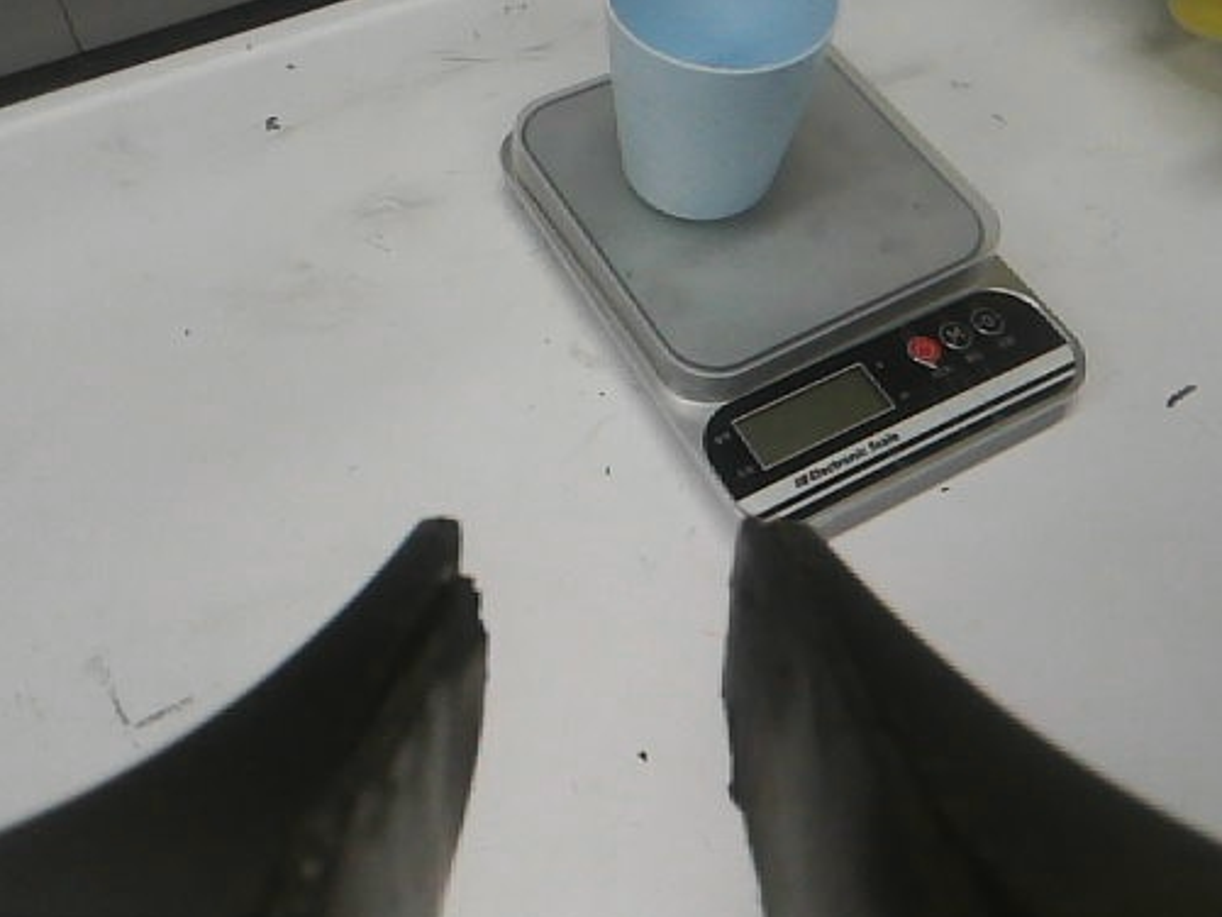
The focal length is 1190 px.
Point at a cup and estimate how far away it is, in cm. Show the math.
Location: (723, 8)
Edge pixels: (611, 68), (818, 68)
Size in the image = 818 - 611 = 207 px
True size ≈ 6.6 cm
Depth = focal length × true size / size in the image = 1190 × 6.6 / 207 = 37.9 cm
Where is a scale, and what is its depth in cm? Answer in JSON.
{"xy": [837, 342], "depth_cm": 42.0}
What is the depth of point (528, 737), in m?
0.359
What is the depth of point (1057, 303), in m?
0.467
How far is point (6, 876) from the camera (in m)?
0.062
